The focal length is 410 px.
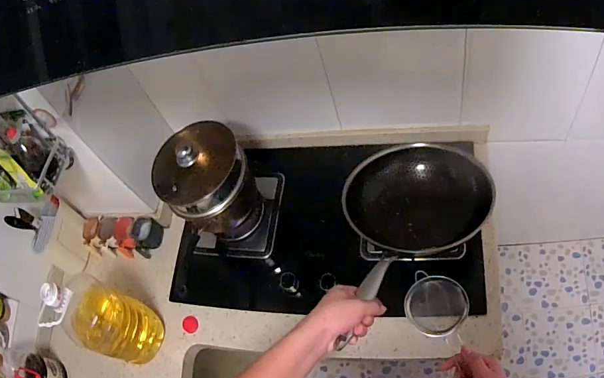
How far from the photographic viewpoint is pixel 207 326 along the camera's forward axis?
0.94m

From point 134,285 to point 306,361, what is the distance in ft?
2.33

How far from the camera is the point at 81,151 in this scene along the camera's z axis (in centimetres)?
87.9

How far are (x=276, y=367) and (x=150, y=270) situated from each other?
67.4 centimetres

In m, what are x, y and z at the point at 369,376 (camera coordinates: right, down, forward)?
(0.227, 0.737, 1.480)

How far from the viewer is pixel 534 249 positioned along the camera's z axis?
1556 mm

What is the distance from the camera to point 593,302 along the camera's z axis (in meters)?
1.33

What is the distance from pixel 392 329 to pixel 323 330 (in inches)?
13.94

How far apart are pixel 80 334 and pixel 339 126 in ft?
2.76

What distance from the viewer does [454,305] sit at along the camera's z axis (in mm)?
575

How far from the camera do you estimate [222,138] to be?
2.792ft

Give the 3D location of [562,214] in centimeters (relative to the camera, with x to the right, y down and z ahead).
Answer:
(103.9, 11.8, 141.4)

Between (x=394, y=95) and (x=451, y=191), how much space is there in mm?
270

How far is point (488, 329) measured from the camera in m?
0.76

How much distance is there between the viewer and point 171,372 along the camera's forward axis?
2.955 feet

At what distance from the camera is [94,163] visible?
921mm

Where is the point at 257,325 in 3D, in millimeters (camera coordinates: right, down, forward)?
(-115, 313, 913)

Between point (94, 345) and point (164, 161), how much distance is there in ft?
1.57
